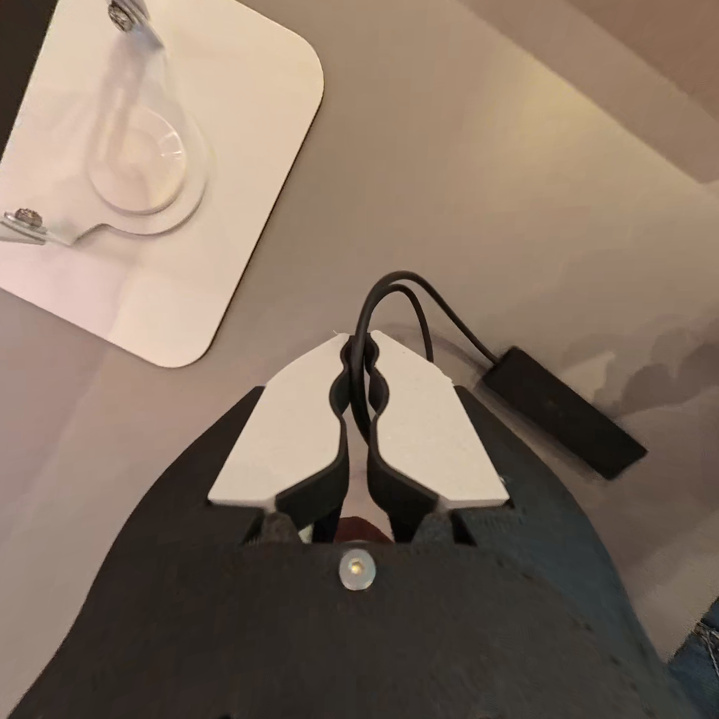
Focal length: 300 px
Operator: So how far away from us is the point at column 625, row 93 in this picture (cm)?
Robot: around 18.8 centimeters
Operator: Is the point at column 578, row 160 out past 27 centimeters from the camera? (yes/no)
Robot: no
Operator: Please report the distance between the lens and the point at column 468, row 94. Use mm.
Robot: around 190 millimeters
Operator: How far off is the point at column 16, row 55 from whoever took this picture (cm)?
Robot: around 19.2 centimeters
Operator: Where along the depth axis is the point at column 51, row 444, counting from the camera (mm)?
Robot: around 218 millimeters
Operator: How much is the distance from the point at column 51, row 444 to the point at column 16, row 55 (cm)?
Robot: around 25.6 centimeters
